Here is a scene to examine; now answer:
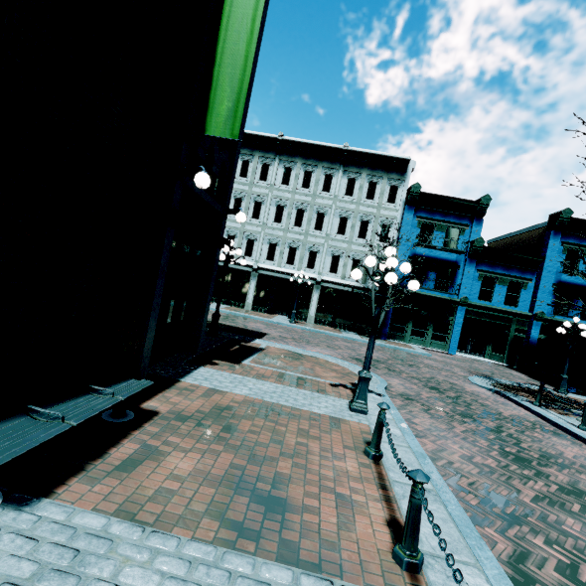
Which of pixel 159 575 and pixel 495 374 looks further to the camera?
pixel 495 374

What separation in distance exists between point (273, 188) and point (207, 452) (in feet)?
75.1

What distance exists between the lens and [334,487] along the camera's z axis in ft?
13.4

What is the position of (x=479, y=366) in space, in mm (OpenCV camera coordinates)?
(11668, 4639, 19897)

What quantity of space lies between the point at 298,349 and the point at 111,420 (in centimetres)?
915

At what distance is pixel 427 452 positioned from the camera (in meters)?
5.96

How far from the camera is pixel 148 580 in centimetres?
238

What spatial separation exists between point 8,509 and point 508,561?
16.7 feet

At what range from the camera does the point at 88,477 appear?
11.1 feet

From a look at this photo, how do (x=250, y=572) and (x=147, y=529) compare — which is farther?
(x=147, y=529)

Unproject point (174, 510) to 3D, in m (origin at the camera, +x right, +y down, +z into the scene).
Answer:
(-1.18, 2.17, 3.15)

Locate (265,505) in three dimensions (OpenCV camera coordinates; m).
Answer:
(-0.30, 2.35, 3.49)

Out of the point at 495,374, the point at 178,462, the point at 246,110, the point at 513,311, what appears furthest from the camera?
the point at 513,311

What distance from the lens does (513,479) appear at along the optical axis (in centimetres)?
558

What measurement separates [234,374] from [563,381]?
53.0ft

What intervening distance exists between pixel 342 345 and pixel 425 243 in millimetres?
10197

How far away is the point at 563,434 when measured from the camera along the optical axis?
8.92 metres

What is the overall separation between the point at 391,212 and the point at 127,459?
23.8 m

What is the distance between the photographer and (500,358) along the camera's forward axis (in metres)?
23.1

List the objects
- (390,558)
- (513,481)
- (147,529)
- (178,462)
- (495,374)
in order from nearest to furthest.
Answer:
(147,529), (390,558), (178,462), (513,481), (495,374)

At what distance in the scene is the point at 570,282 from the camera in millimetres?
22644

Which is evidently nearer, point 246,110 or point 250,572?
point 250,572

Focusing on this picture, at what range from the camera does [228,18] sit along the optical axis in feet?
20.2
